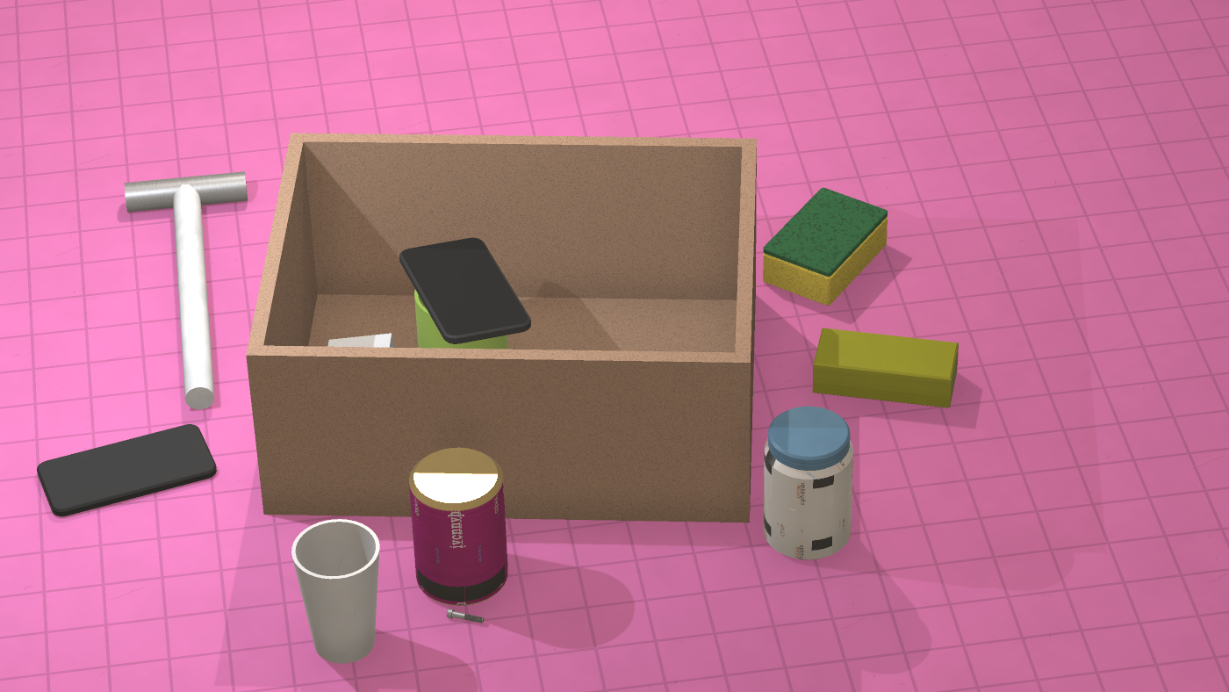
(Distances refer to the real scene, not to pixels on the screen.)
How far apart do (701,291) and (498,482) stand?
16.00 inches

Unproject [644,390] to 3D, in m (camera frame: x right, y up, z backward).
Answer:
(0.024, -0.035, -2.811)

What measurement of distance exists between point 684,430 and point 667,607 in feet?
0.465

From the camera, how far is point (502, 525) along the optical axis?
9.189ft

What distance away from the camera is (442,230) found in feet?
10.113

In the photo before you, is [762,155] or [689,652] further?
[762,155]

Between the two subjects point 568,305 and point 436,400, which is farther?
point 568,305

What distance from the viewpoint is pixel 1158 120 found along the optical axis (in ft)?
10.880

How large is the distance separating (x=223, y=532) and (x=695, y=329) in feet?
1.524

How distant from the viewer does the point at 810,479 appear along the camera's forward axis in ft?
9.174

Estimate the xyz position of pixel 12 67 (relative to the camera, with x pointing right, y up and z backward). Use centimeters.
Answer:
(-58.2, 27.0, -342.2)

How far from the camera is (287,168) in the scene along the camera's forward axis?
9.840 feet

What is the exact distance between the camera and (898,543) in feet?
9.424

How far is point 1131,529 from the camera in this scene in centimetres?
287.9

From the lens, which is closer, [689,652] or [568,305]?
[689,652]

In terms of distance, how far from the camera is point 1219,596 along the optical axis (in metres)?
2.816

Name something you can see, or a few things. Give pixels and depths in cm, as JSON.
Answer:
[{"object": "block", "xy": [885, 367], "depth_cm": 299.3}, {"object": "cup", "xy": [339, 587], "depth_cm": 271.3}]

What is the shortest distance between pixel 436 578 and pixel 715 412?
0.845ft
